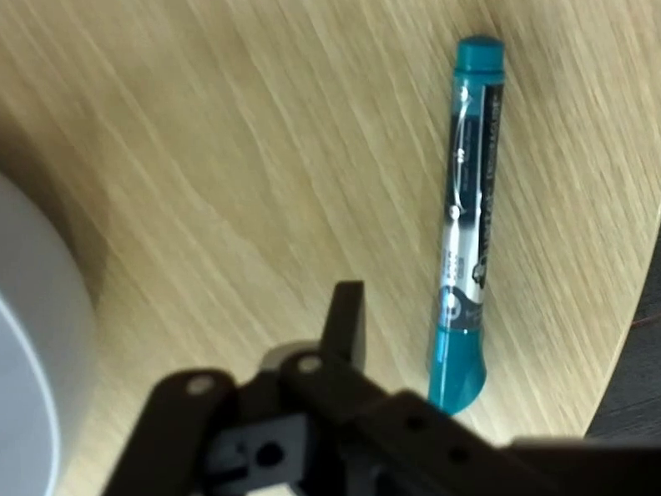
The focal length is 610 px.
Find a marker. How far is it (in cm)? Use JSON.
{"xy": [458, 367], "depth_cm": 22.1}
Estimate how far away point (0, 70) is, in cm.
20.0
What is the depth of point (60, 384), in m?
0.175
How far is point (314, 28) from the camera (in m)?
0.190
